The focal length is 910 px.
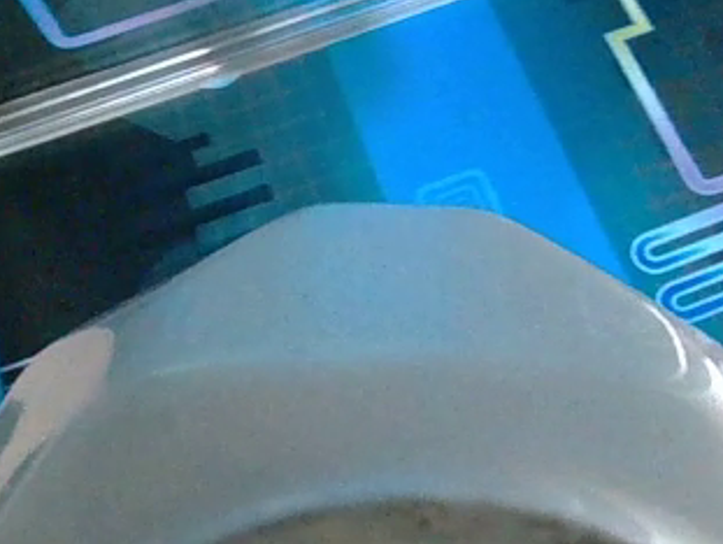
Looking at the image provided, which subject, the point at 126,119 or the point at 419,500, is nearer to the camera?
the point at 419,500

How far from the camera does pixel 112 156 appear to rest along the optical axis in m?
0.960

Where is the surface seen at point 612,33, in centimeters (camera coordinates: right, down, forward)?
(27.2, -25.7, 95.0)

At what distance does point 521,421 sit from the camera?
65mm

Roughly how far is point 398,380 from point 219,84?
0.944 metres

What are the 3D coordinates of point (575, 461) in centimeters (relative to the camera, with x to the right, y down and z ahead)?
(1.5, 1.3, 6.3)

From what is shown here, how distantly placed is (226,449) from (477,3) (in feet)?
3.195

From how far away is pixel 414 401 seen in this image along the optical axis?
66 millimetres

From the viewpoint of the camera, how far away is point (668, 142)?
35.74 inches

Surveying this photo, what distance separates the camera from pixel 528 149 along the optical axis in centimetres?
92.1

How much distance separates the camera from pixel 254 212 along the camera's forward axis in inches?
36.51

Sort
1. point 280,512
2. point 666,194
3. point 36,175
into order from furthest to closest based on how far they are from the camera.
point 36,175, point 666,194, point 280,512

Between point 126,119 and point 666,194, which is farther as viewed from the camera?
point 126,119

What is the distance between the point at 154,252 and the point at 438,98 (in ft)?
1.096

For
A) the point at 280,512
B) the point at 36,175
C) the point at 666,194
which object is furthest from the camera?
the point at 36,175

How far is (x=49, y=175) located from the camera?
3.145 feet

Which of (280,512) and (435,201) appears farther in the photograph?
(435,201)

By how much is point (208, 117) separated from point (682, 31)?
51.9cm

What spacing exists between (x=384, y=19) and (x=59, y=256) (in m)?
0.427

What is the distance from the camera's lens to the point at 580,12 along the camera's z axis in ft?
3.156

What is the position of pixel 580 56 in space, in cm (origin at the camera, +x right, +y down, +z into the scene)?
(23.4, -23.0, 94.6)

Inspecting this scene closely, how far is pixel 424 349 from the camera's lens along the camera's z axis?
71 millimetres

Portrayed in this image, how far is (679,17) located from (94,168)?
0.650 metres
